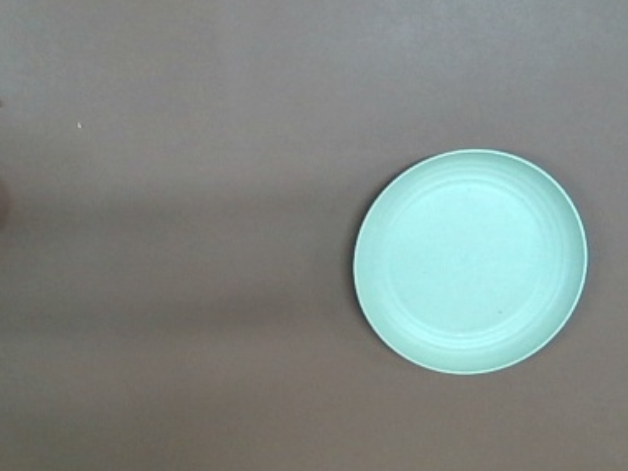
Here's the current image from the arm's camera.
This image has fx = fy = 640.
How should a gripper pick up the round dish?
Grip it gently by the raised rim and keep it level while lifting.
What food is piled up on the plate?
None, the plate is empty
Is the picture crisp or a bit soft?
A bit soft and slightly grainy
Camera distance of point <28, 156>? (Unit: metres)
0.644
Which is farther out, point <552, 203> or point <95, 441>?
point <95, 441>
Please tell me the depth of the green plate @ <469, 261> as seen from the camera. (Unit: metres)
0.633
